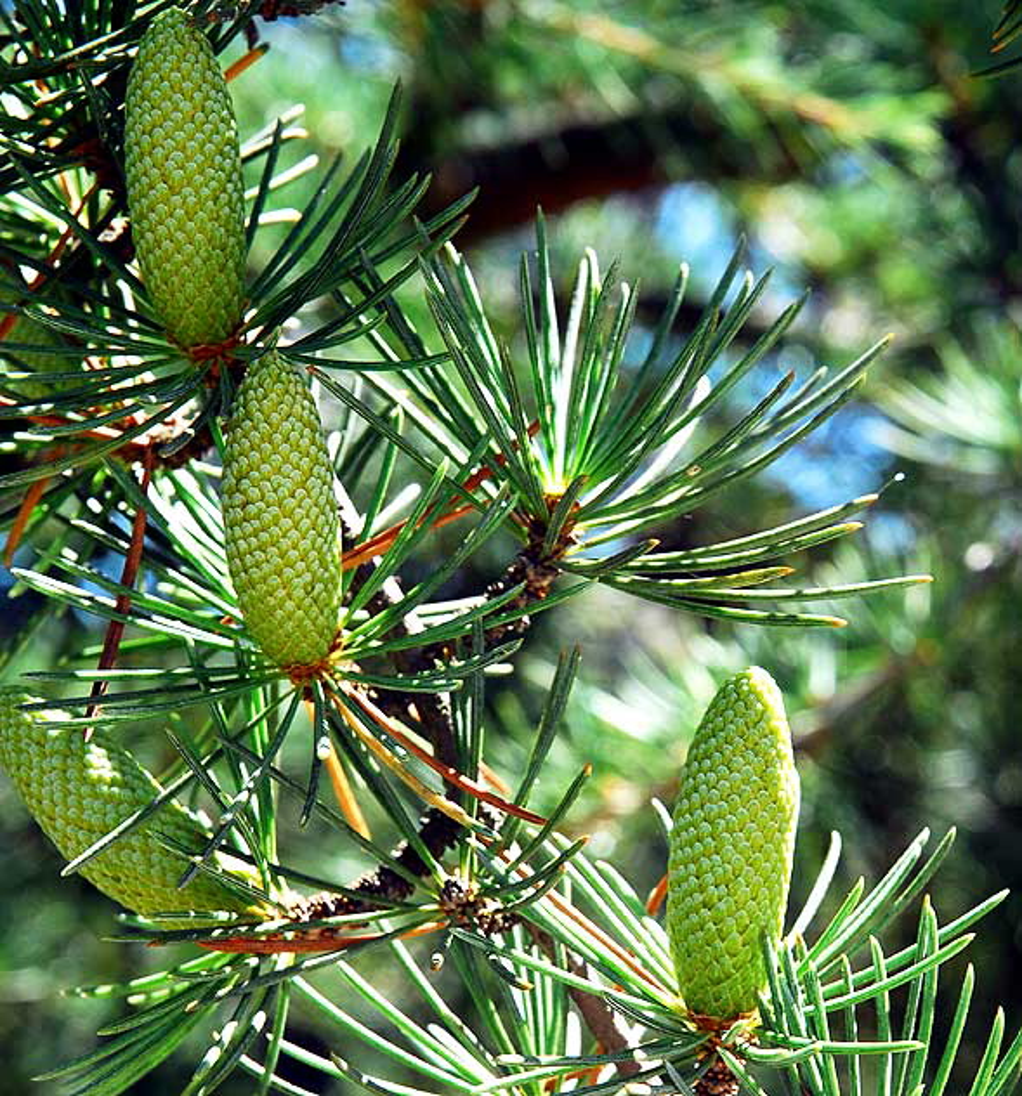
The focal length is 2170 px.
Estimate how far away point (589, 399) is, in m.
0.280
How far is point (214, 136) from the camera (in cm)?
24.9
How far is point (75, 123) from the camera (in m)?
0.278
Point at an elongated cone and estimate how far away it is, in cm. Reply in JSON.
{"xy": [733, 847], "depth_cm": 25.1}
